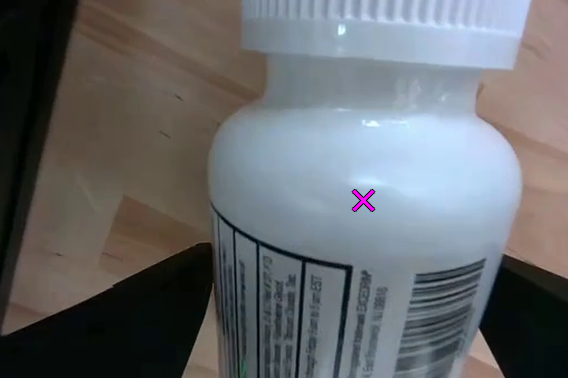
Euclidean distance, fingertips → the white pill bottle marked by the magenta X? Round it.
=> approximately 6 centimeters
